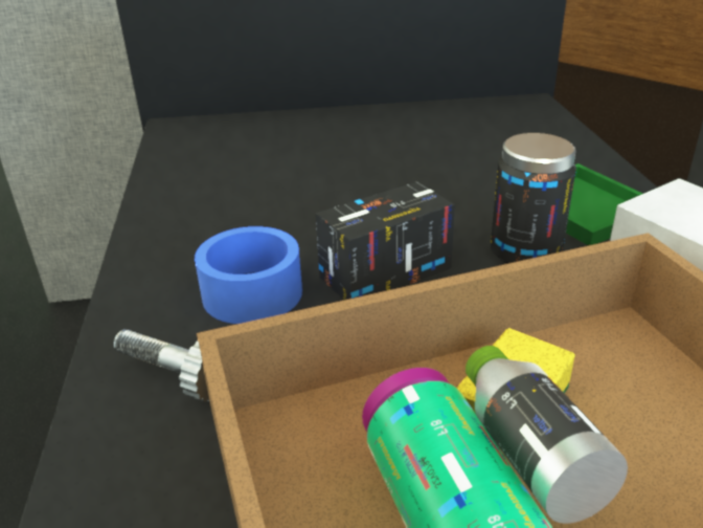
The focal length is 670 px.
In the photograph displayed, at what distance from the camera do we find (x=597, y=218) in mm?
762

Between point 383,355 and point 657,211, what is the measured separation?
302mm

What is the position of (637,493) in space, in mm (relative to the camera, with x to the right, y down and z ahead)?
(194, 155, 445)

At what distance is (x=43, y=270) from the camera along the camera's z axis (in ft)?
5.567

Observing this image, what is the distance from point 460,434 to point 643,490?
0.492ft

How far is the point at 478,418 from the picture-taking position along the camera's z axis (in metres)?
0.433

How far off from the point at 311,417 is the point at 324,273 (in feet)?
0.609

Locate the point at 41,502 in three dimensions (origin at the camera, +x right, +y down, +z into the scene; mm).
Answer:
(-209, 161, 465)

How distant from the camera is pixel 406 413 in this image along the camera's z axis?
0.422 meters

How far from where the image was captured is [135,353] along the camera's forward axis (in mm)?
555

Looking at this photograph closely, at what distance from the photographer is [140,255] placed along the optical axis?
72.9 cm

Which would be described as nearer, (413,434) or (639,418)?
(413,434)

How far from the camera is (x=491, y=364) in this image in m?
0.442

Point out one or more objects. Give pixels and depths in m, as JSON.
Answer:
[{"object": "bottle", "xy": [545, 436], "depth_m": 0.372}, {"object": "bolt", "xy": [167, 359], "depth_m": 0.539}, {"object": "jar", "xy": [533, 197], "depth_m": 0.635}]

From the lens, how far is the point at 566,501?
36.6 cm

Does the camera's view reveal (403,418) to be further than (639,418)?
No

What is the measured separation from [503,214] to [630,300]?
0.477 ft
